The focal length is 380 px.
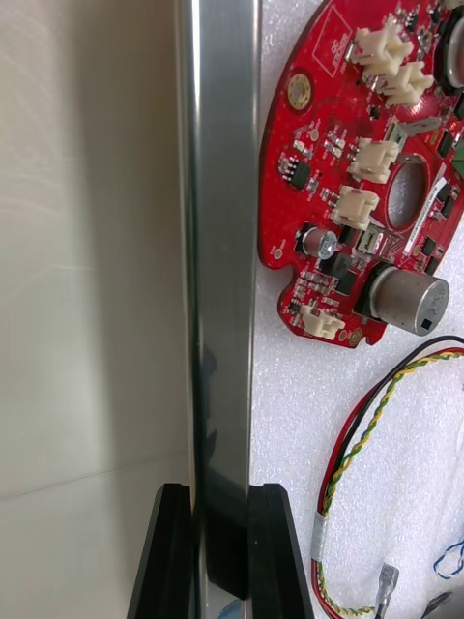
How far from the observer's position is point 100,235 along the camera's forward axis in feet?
0.35

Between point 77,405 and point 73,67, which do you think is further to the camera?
point 77,405

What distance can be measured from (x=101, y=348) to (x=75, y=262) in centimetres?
2.8

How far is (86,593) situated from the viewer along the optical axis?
0.468 feet

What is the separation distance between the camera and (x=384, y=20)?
0.387 ft

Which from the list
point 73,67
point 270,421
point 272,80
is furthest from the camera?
point 270,421

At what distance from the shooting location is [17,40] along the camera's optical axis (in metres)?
0.08

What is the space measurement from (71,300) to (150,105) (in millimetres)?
57

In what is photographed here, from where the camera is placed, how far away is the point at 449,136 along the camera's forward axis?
0.15m

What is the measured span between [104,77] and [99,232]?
3.8 centimetres

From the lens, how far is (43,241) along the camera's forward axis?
0.331 feet

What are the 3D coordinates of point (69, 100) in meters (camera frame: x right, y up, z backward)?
(-0.038, 0.051, -0.093)

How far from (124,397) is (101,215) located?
0.06m

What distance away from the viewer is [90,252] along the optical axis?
10.6cm

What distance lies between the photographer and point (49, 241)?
0.333 ft

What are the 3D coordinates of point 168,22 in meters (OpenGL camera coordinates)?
(-0.014, 0.072, -0.095)

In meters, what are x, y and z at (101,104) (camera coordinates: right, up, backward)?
(-0.031, 0.052, -0.096)

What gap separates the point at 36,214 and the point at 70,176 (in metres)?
0.01

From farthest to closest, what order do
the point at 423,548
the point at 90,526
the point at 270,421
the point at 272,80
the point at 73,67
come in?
the point at 423,548, the point at 270,421, the point at 90,526, the point at 272,80, the point at 73,67

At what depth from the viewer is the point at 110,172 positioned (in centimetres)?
10.2

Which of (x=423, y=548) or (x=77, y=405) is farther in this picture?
(x=423, y=548)

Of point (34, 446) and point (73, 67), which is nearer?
point (73, 67)
